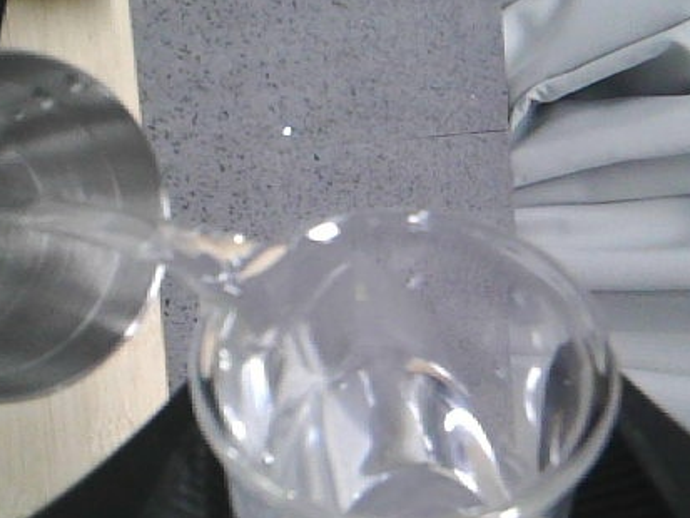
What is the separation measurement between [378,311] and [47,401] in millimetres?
200

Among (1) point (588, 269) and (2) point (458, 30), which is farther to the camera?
(1) point (588, 269)

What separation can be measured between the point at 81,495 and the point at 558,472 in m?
0.048

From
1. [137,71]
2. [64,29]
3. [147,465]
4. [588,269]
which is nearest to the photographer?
[147,465]

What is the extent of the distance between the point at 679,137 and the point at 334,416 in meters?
0.423

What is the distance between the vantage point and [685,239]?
51.7cm

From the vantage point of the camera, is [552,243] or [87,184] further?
[552,243]

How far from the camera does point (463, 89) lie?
0.523 meters

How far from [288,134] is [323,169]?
0.099 feet

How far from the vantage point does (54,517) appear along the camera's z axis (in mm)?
80

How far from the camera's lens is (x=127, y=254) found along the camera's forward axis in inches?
5.03

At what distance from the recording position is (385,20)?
1.498 feet

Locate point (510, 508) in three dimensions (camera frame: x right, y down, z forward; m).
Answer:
(0.017, 0.025, 0.084)

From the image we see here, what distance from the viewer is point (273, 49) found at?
1.272 ft

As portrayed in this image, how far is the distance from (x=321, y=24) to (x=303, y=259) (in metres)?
0.323

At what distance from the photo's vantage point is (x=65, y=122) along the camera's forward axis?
0.401 feet

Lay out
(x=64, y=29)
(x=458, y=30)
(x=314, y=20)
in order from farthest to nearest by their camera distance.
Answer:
1. (x=458, y=30)
2. (x=314, y=20)
3. (x=64, y=29)

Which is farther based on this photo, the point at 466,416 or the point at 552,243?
the point at 552,243

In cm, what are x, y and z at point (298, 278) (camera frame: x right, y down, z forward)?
(-0.7, 0.3, 11.6)

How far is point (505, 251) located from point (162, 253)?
53 mm

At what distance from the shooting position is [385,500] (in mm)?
129

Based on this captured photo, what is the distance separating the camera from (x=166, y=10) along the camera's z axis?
0.340 meters

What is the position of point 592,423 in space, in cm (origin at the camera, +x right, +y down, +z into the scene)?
(2.9, 1.9, 9.6)
